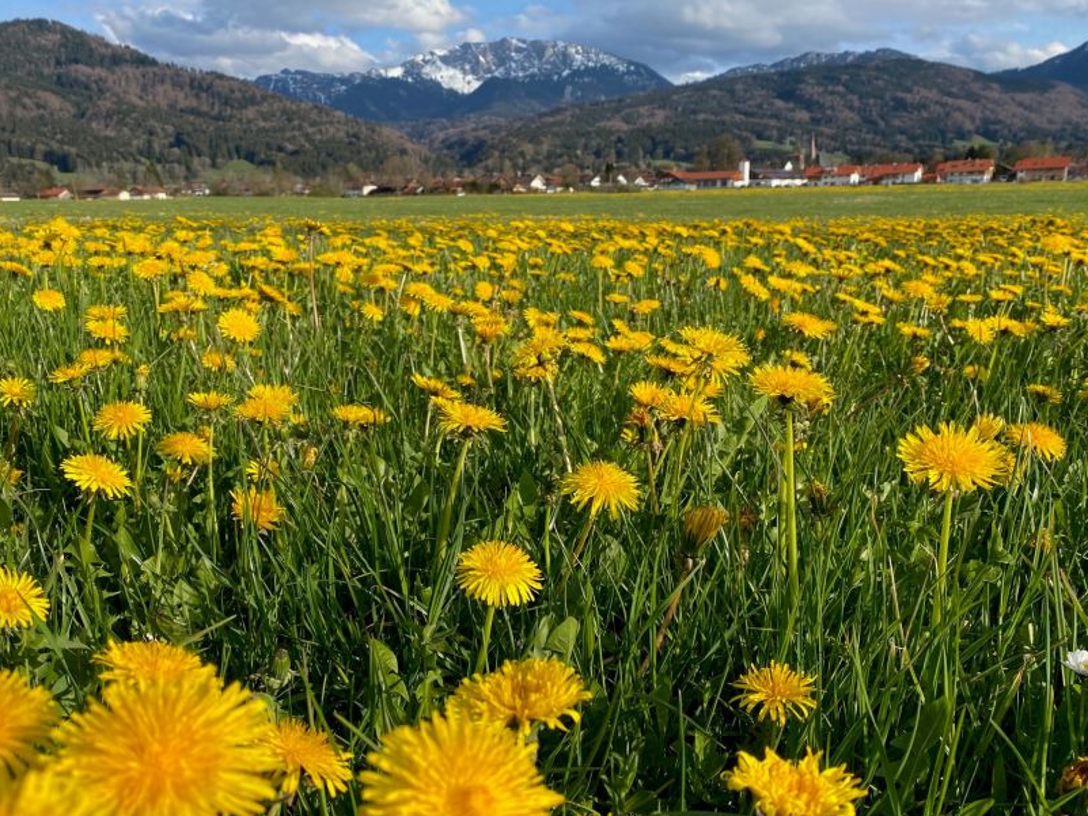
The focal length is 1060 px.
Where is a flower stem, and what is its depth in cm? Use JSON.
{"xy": [943, 562], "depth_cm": 45.5}
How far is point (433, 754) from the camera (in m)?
0.43
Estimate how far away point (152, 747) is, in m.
0.43
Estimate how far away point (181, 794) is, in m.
0.43
